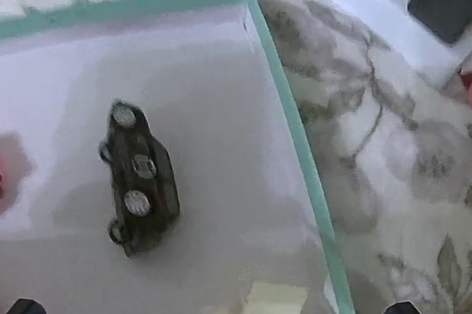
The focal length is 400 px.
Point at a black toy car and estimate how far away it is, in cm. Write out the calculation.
Pixel: (137, 179)
Edge pixels: (131, 103), (147, 251)
Size in pixels = √((147 − 131)² + (251 − 103)²) = 149 px
Actual size ≈ 6.9 cm
Distance = focal length × actual size ÷ size in pixels = 400 × 6.9 ÷ 149 = 18.5 cm
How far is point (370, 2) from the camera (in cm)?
25.1
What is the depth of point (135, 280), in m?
0.182
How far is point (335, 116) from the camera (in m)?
0.229
